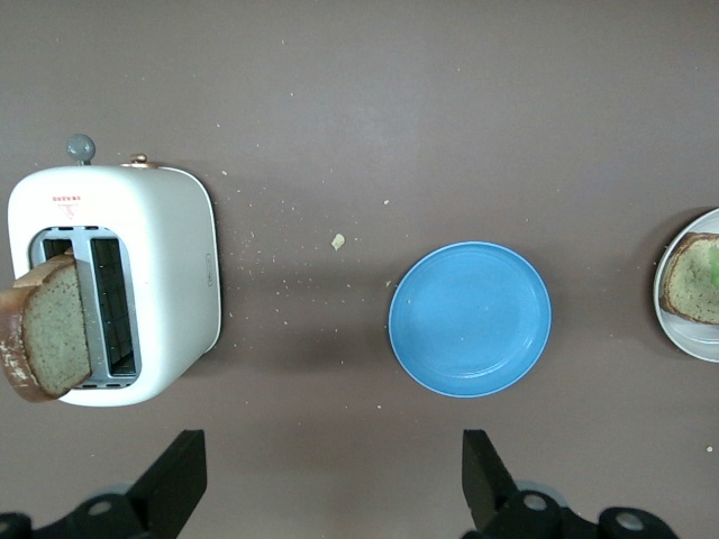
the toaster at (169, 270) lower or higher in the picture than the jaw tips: Higher.
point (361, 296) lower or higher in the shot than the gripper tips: Higher.
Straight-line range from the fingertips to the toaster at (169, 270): 0.30 metres.
